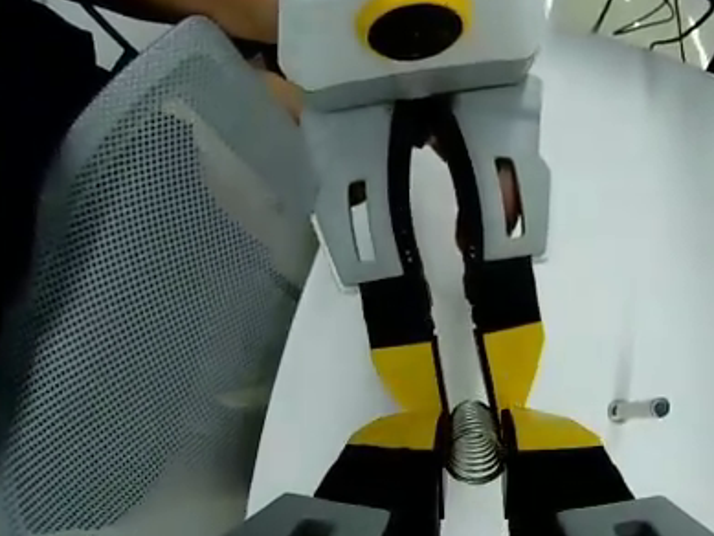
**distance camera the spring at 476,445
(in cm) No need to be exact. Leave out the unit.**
10

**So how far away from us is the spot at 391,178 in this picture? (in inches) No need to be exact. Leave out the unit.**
5

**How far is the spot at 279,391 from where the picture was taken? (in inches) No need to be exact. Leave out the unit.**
10

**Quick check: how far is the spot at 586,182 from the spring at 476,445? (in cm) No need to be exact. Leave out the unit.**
25

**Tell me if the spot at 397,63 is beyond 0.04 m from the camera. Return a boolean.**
True

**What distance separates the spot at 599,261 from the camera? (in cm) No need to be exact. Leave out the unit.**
24

